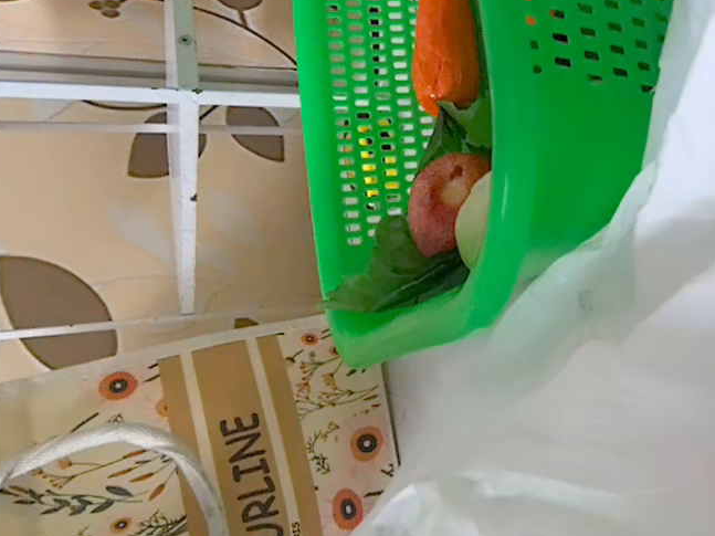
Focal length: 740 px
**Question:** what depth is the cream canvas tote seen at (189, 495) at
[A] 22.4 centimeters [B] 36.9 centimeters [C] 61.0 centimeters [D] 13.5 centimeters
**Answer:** [C] 61.0 centimeters

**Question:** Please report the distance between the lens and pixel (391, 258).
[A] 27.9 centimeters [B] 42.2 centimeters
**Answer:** [B] 42.2 centimeters

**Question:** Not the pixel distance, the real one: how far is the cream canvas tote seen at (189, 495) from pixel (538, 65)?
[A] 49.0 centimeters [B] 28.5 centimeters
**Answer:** [A] 49.0 centimeters

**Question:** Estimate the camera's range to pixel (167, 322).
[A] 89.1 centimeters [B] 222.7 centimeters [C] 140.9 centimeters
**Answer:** [A] 89.1 centimeters

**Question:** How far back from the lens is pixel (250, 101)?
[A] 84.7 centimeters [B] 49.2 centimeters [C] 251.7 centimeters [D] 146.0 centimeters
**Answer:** [B] 49.2 centimeters

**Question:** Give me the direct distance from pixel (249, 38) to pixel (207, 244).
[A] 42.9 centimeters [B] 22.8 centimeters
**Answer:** [B] 22.8 centimeters

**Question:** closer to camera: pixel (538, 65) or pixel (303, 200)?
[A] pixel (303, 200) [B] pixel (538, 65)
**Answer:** [B] pixel (538, 65)

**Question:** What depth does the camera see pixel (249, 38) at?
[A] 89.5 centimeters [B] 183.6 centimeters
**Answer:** [A] 89.5 centimeters

